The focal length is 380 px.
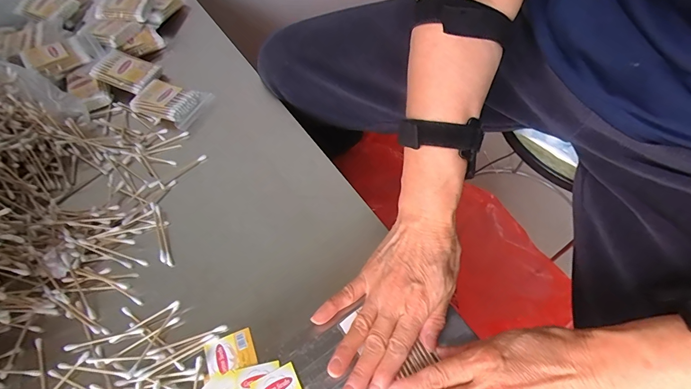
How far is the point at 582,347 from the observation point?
0.860 feet

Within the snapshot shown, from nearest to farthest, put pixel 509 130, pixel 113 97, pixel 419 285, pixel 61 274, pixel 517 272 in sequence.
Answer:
pixel 419 285 < pixel 61 274 < pixel 509 130 < pixel 113 97 < pixel 517 272

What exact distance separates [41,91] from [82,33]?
14.5cm

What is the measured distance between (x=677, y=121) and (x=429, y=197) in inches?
7.60

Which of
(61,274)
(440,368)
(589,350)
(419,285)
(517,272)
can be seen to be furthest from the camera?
(517,272)

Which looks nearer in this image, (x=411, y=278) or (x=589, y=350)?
(x=589, y=350)

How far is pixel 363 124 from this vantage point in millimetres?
511

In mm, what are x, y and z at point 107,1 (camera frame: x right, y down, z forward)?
(-357, -289, 565)

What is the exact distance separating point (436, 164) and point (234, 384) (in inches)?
10.13

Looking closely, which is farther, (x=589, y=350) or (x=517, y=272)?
(x=517, y=272)

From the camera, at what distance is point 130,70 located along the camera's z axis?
0.51 meters

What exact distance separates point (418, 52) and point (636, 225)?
247mm

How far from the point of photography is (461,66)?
0.29 metres

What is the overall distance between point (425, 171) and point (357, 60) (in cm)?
18.2

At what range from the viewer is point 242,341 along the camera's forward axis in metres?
0.35

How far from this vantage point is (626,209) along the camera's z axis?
1.142ft

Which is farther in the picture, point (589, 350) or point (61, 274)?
point (61, 274)

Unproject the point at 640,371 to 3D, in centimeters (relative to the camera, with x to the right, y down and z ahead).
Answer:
(18.4, 11.0, 23.5)

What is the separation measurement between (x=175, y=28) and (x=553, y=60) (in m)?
0.55

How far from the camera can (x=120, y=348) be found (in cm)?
35.1

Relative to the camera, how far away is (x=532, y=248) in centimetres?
59.0

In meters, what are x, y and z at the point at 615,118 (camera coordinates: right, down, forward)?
(0.229, -0.065, 0.319)

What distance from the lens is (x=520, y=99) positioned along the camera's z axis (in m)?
0.40
